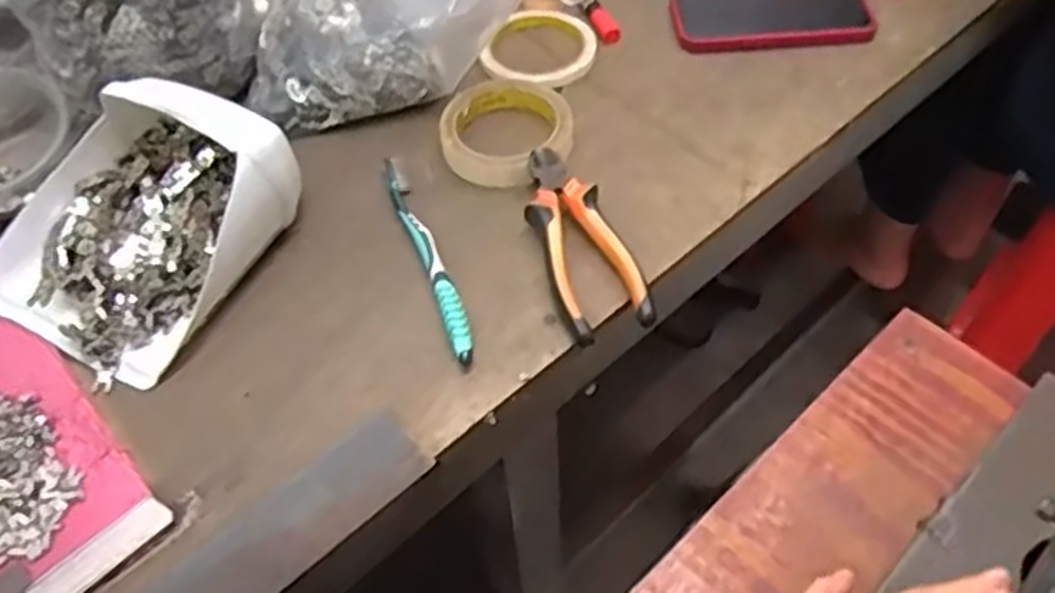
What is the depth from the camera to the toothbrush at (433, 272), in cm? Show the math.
Edge pixels: (389, 159), (471, 363)
Physical span parallel to the image plane ~ 14.8 cm
Span in the image = sqrt((471 - 389)**2 + (363 - 159)**2) = 220 px
Focal length ~ 870 px
Distance from the camera = focal length * physical span / span in the image = 870 * 14.8 / 220 = 58.5 cm
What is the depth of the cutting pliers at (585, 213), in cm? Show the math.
Edge pixels: (529, 164), (593, 339)
Physical span parallel to the image plane ~ 12.5 cm
Span in the image = sqrt((593 - 529)**2 + (339 - 164)**2) = 186 px
Distance from the camera = focal length * physical span / span in the image = 870 * 12.5 / 186 = 58.5 cm
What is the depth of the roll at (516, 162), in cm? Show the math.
Edge pixels: (438, 134), (573, 134)
Physical span parallel to the image plane ~ 10.2 cm
Span in the image = 573 - 438 = 135 px
Distance from the camera = focal length * physical span / span in the image = 870 * 10.2 / 135 = 65.7 cm
